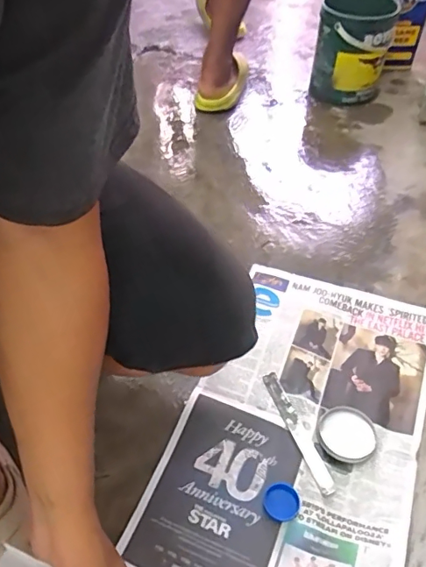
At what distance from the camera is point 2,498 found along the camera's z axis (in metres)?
0.527

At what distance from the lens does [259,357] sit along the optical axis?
2.457ft

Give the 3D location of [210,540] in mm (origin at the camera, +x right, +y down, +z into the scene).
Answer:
(-3, 314, 579)

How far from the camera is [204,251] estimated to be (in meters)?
0.486

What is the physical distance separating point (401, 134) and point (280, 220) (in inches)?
18.23

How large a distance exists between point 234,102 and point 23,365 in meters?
1.049

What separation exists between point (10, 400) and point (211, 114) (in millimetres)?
1019

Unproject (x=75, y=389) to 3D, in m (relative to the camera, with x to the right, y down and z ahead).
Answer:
(-0.110, 0.085, 0.385)

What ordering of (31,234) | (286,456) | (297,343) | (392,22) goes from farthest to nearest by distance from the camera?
(392,22), (297,343), (286,456), (31,234)

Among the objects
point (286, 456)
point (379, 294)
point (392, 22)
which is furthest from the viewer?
point (392, 22)

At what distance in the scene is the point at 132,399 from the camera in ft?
2.313

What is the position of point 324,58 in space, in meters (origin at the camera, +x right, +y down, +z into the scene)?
(0.269, -0.541, 1.228)

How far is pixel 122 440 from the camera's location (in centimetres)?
66.7

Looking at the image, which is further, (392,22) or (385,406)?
(392,22)

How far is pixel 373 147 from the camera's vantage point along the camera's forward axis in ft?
3.891

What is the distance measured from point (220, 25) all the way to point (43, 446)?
1074mm

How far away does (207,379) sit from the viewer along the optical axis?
0.723m

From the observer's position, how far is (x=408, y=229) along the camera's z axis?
3.199 feet

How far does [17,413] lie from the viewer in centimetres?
39.2

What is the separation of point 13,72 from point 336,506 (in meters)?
0.588

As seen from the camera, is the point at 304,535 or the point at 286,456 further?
the point at 286,456

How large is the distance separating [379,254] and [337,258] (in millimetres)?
75

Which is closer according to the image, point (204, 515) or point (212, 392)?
point (204, 515)
